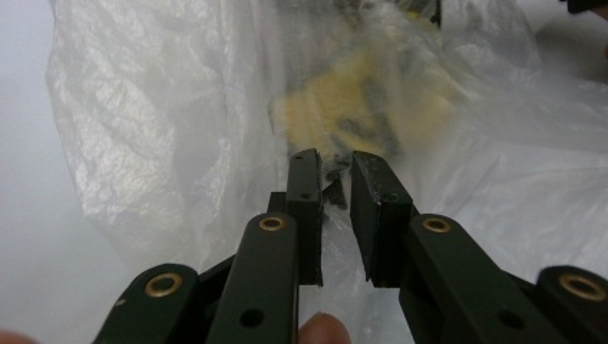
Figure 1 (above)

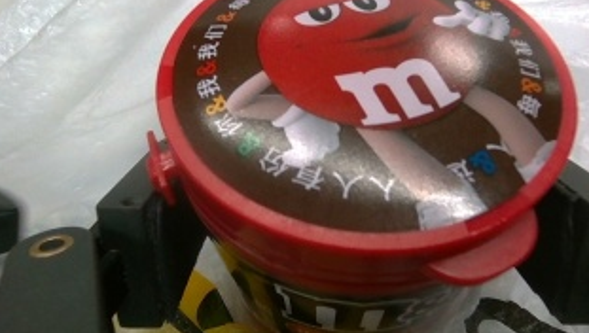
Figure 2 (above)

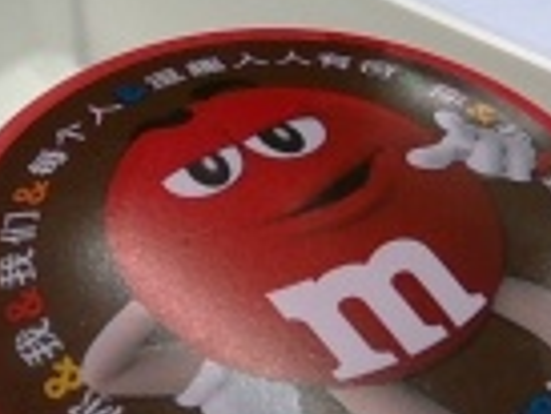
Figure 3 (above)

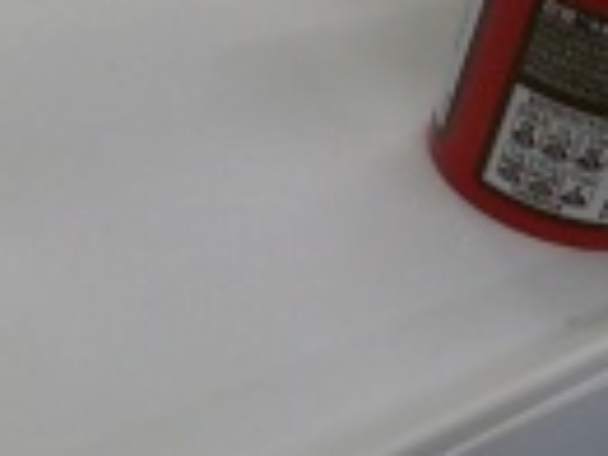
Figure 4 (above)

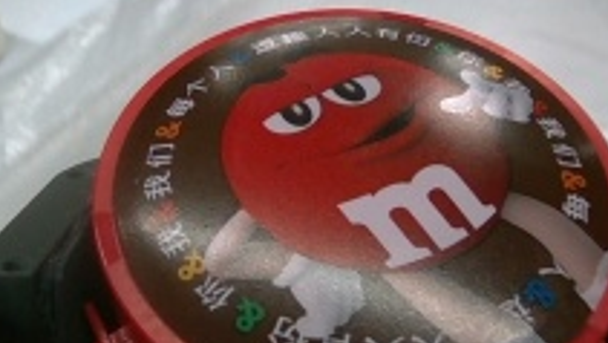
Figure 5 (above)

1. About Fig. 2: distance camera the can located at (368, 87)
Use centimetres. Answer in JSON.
{"answer_cm": 6.5}
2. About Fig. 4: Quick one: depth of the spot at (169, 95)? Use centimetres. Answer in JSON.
{"answer_cm": 25.9}
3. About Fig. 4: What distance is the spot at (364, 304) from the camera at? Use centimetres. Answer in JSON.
{"answer_cm": 21.6}
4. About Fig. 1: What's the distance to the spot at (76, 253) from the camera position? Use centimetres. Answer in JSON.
{"answer_cm": 10.9}
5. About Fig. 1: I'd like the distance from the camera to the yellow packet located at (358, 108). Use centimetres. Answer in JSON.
{"answer_cm": 14.5}
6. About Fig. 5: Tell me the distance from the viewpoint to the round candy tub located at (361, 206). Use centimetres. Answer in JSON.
{"answer_cm": 7.7}
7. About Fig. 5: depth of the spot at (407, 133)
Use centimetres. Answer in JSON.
{"answer_cm": 8.5}
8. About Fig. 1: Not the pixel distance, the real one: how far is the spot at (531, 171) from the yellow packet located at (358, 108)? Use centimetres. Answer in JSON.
{"answer_cm": 7.3}
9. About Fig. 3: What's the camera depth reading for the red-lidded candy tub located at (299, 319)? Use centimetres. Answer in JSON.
{"answer_cm": 7.7}
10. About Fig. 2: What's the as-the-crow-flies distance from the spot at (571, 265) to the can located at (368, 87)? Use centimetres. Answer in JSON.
{"answer_cm": 4.9}
